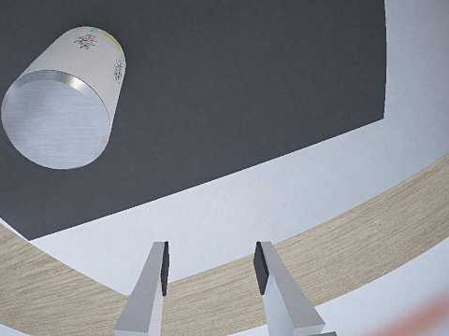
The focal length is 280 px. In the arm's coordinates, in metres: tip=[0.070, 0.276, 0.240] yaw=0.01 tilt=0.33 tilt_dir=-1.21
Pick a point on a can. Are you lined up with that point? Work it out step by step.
Can: pixel (66, 100)
Spot straight below the gripper: (184, 96)
Gap right in the image: about -0.075 m
Gap up in the image: about 0.061 m
Image right, in the arm's axes = (cos(yaw), sin(yaw)) = (cos(0.01), sin(0.01)) = (1.000, 0.010)
Image up, in the arm's axes = (-sin(yaw), cos(yaw)) = (-0.010, 1.000)
Move = gap right * image right + gap up * image up = -0.075 * (1.000, 0.010) + 0.061 * (-0.010, 1.000) = (-0.076, 0.060) m
Target = tip + move = (0.070, 0.276) + (-0.076, 0.060) = (-0.006, 0.336) m
Length of the move = sqrt((-0.076)^2 + 0.060^2) = 0.097 m
Lined up (within 0.02 m)? 0.097 >= 0.02, so no
